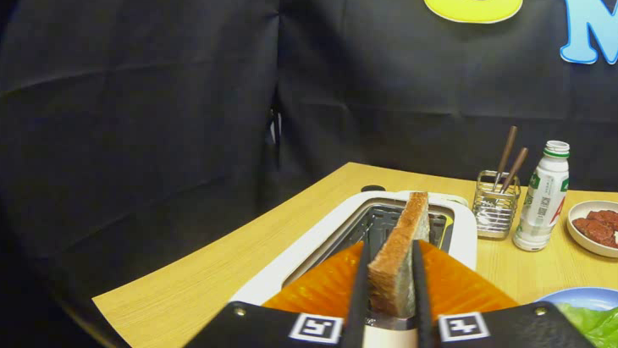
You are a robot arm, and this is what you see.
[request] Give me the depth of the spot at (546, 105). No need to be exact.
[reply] Depth: 45 cm.
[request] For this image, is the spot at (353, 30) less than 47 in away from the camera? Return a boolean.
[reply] True
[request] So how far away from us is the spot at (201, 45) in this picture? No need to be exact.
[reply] The camera is 57 cm from the spot at (201, 45).
